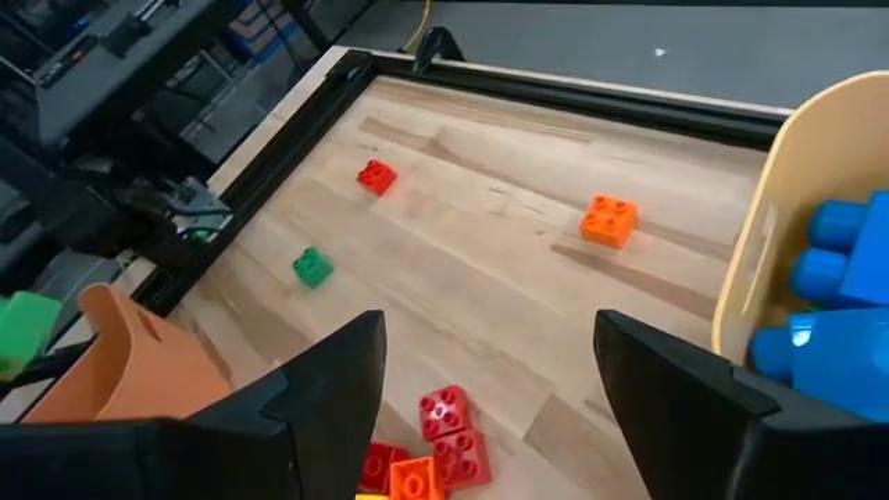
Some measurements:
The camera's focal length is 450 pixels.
- Would the small red plastic brick at x=442, y=403 turn out too wide for fingers spreading to 1.7 cm?
- Yes
- In camera depth, does carrying the small green plastic brick at x=313, y=268 to the blue plastic brick at x=835, y=340 take it farther from the lens or closer to the lens?
- Closer
- As the camera sees it, how much left or right, up or down, and forward or back does the tan plastic bin at x=828, y=154 need to travel to get to the small red plastic brick at x=442, y=403? Answer in centimeters.
- Left 19.8 cm, down 15.8 cm, forward 9.7 cm
- Taking the small green plastic brick at x=313, y=268 as the fixed target, in which direction, right or left, must the blue plastic brick at x=835, y=340 travel within the frame?
- Left
- Measured from the blue plastic brick at x=835, y=340, is the tan plastic bin at x=828, y=154 up or down in the camera frame?
- Up
